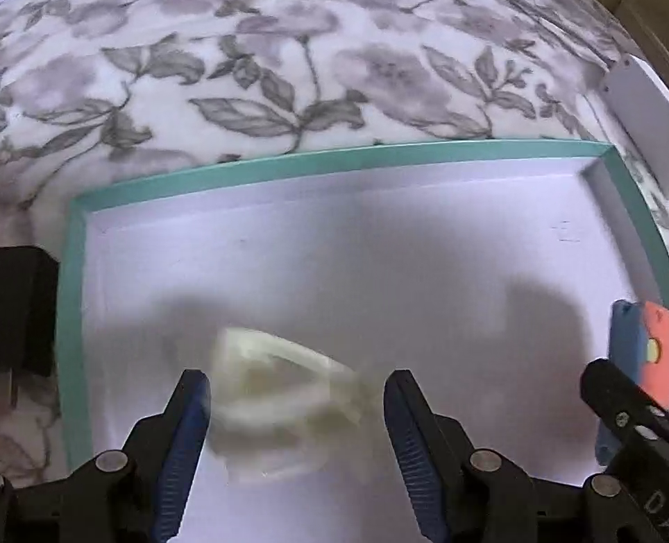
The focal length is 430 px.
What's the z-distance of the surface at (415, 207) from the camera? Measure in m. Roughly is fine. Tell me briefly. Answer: About 0.20 meters.
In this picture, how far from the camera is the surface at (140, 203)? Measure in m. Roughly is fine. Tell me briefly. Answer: Looks like 0.17 meters.
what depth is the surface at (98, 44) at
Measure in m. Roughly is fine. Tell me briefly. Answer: 0.23 meters, roughly.
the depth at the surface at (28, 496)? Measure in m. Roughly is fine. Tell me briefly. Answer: Estimated at 0.06 meters.
